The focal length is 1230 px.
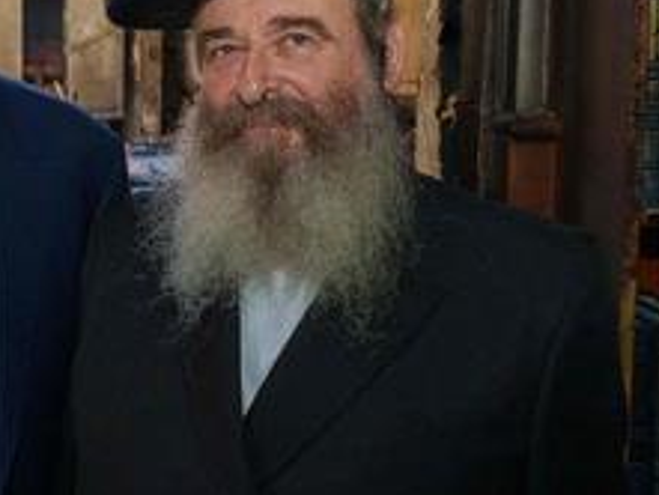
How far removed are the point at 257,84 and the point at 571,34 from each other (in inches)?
40.9

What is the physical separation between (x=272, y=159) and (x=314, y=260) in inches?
6.7

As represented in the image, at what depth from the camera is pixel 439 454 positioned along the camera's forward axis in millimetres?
1409

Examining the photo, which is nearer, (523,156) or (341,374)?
(341,374)

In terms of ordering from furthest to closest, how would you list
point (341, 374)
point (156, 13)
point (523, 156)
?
1. point (523, 156)
2. point (156, 13)
3. point (341, 374)

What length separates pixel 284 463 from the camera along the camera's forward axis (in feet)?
4.57

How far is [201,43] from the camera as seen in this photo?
1639 millimetres

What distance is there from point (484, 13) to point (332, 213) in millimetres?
1696

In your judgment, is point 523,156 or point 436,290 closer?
point 436,290

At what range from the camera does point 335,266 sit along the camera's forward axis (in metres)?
1.49

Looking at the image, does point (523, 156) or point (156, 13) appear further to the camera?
point (523, 156)

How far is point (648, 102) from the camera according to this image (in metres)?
2.21

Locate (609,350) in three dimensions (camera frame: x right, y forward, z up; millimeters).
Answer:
(313, 1485, -119)

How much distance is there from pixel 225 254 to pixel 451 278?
0.90 ft

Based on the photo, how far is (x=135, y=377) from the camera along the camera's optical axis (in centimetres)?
149

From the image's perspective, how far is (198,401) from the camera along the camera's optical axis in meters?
1.43

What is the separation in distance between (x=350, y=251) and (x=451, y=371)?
187mm

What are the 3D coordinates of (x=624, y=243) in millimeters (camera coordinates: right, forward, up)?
(480, 2179, 5)

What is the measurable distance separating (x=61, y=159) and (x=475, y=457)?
2.34ft

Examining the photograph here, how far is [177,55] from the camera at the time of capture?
11.3 m

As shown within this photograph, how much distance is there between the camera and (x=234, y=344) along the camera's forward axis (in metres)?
1.48

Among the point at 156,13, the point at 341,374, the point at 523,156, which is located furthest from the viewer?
the point at 523,156

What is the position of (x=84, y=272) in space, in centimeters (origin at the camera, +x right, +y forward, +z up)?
(-33, 163, -3)
